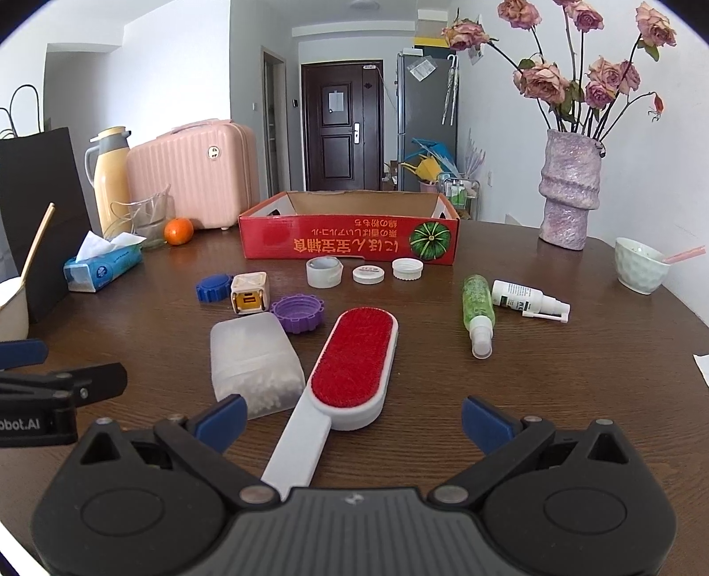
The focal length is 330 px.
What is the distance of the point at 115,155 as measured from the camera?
0.587m

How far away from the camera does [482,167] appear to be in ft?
6.182

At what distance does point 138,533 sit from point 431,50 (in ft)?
11.458

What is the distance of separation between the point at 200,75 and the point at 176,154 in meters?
2.572

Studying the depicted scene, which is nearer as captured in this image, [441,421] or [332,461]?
[332,461]

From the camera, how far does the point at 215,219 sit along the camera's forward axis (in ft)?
2.115

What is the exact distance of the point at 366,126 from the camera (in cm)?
415.1

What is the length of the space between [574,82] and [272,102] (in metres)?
4.003

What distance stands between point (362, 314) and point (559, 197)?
510 mm

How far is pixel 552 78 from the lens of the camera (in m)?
0.322

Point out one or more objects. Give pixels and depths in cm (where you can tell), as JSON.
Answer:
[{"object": "green spray bottle", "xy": [477, 312], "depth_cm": 30.1}, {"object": "frosted plastic case", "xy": [252, 361], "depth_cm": 22.1}, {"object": "red lint brush", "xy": [349, 363], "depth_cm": 24.0}, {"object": "small bowl", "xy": [640, 270]}, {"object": "white spray bottle", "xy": [527, 301], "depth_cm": 33.6}, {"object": "vase", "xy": [569, 190], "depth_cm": 50.4}]

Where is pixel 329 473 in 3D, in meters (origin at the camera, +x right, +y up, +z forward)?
(-0.016, -0.095, 0.188)

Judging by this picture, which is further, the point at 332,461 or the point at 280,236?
the point at 280,236

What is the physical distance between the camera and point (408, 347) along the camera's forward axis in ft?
0.985

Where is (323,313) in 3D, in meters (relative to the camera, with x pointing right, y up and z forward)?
(-0.035, 0.008, 0.355)

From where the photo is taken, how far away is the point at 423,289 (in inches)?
15.88

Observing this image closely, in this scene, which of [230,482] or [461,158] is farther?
[461,158]

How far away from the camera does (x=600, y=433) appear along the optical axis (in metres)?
0.067
